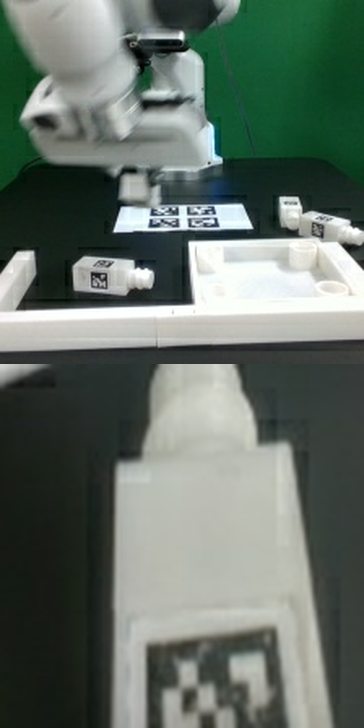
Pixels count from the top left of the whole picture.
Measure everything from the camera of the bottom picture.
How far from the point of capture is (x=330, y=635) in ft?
0.60

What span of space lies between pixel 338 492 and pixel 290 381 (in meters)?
0.02

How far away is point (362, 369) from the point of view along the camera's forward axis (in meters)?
0.19

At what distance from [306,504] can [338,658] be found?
0.03 metres

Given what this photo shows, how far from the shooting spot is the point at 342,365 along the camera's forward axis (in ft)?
0.64

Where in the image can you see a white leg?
(223, 595)

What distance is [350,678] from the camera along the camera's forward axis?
181mm

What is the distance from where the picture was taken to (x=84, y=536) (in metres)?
0.19

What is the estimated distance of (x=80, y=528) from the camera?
18.8cm

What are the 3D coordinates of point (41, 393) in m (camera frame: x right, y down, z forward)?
(-0.044, -0.027, 0.195)

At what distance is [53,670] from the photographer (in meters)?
0.18

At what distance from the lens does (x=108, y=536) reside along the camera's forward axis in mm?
188

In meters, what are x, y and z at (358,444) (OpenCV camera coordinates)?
(0.054, -0.017, 0.191)
